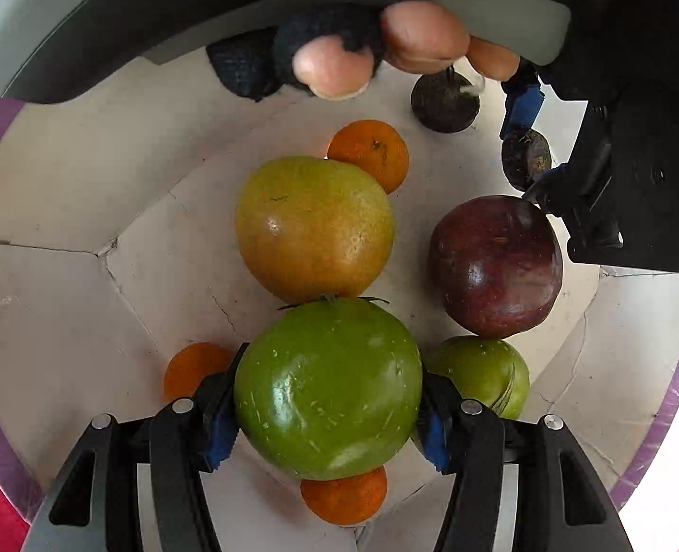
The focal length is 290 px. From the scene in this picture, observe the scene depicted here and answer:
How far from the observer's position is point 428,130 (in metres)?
0.15

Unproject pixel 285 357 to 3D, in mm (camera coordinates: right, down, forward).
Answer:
(-14, 22, 75)

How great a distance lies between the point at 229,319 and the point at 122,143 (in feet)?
0.32

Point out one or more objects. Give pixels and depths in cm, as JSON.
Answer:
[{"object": "big shiny green tomato", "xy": [328, 389], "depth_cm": 7.1}]

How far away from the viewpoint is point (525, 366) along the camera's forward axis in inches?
4.26

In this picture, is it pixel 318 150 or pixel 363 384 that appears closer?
pixel 363 384

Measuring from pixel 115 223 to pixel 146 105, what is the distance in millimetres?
70

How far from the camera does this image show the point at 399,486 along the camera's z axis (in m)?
0.15

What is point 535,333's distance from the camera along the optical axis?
0.544 ft

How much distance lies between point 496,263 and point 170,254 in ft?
0.49

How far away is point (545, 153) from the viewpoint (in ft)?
0.40

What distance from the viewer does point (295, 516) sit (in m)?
0.12

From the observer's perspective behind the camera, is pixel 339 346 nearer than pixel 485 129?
Yes

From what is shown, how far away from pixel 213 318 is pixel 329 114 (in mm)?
125

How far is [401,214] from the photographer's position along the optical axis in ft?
0.50

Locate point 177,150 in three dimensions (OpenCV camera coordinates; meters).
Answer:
(-0.075, -0.059, 0.113)

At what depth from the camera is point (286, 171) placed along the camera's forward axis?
0.305 feet
